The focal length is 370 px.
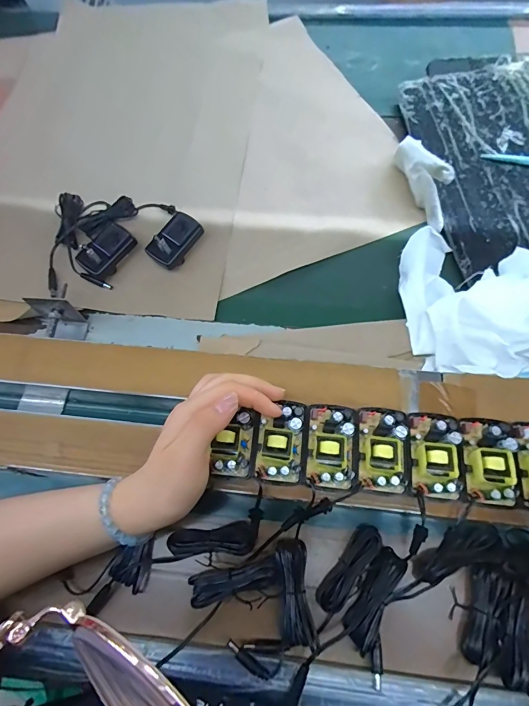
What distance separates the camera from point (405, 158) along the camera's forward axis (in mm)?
471

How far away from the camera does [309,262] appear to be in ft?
1.487

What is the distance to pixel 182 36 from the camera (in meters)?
0.716

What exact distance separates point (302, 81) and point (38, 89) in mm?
416

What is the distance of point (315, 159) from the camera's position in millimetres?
533

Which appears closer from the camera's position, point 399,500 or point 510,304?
point 399,500

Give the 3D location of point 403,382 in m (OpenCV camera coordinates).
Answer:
(0.128, 0.027, 0.340)

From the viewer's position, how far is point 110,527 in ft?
0.858

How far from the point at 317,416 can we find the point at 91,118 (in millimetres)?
739

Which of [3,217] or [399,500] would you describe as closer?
[399,500]

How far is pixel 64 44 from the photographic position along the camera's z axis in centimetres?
60.6

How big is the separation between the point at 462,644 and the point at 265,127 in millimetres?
630

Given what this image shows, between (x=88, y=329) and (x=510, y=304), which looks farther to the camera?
(x=88, y=329)

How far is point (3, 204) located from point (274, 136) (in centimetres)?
38.1

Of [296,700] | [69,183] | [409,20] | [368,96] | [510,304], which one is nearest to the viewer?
[296,700]

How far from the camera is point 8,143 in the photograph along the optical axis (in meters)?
0.566

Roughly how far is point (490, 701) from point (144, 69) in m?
1.035

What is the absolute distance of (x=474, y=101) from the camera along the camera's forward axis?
1.739 feet

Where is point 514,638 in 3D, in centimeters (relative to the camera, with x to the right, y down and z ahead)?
(19.4, 22.1, 28.7)

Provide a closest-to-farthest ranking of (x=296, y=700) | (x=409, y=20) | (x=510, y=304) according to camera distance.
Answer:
(x=296, y=700) → (x=510, y=304) → (x=409, y=20)

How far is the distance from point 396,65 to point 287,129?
0.777 feet

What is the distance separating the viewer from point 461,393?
0.333 meters

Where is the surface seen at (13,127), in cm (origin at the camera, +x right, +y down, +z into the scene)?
(-38.5, -34.6, 56.8)
